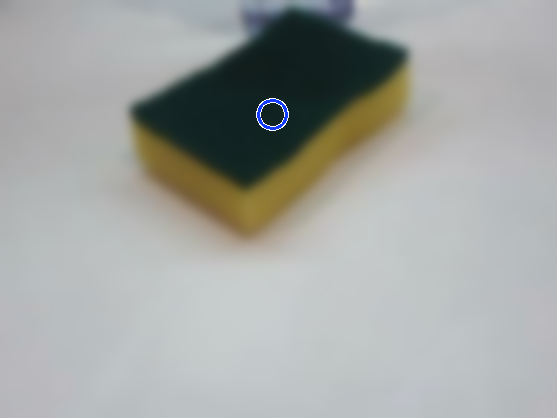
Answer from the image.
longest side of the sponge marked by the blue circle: 0.108 meters
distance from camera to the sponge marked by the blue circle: 0.257 meters
